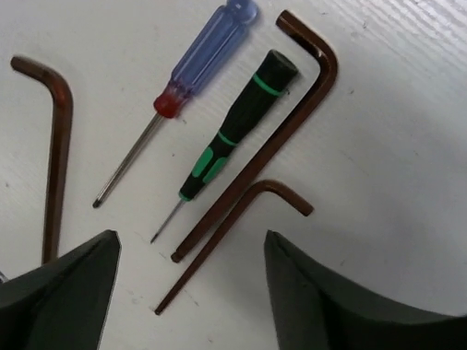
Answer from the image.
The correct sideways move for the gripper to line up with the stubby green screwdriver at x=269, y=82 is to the right.
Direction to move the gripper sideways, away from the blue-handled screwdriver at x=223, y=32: left.
